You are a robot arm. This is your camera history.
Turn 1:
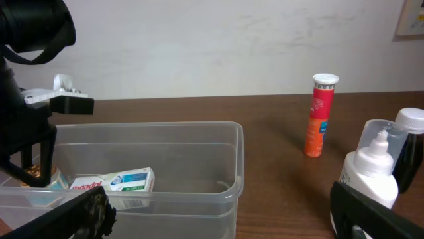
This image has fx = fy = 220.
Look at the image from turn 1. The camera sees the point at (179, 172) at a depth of 343 millimeters.
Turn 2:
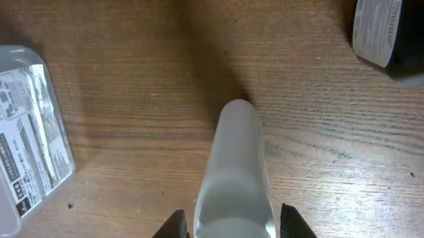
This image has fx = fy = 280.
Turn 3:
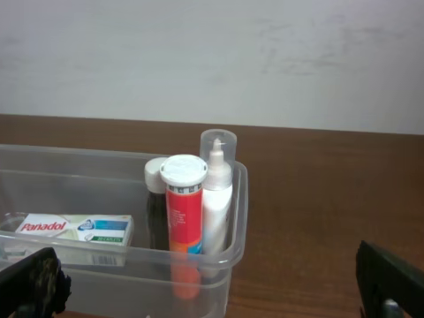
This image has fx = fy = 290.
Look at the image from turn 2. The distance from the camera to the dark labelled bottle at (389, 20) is 107 millimeters.
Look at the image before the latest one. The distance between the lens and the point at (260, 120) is 195 millimeters.
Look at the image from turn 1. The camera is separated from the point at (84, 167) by 367 millimeters.
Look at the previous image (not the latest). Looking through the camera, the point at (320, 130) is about 191 millimeters away.
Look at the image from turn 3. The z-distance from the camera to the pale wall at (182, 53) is 575 millimeters.
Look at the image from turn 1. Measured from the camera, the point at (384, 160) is 187 millimeters away.
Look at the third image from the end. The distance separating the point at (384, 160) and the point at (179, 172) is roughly 259 millimeters.
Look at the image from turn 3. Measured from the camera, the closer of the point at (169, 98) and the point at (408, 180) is the point at (408, 180).
